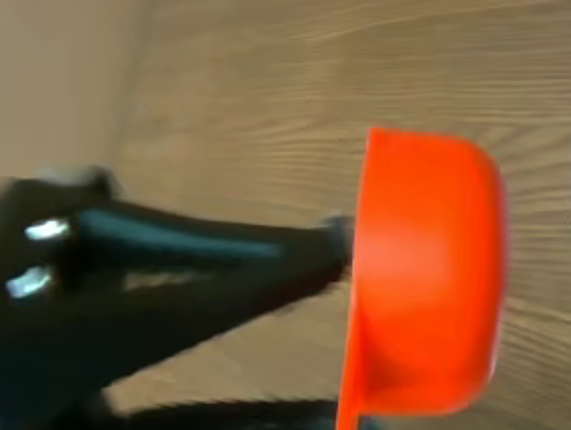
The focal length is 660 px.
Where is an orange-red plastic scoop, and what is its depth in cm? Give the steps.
Position in the image: (432, 203)
Endpoints: (350, 313), (496, 326)
Size in the image = √((496 - 350)² + (326 - 313)²) = 147 px
Actual size ≈ 2.5 cm
Depth = focal length × actual size / size in the image = 660 × 2.5 / 147 = 11.2 cm
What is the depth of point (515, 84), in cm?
46.9
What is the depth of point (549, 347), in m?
0.422
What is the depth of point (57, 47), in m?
0.806
